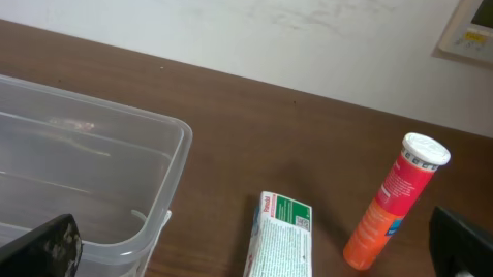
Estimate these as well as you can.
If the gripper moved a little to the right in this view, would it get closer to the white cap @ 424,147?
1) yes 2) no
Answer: 1) yes
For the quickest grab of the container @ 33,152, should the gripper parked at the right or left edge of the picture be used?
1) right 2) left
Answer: 2) left
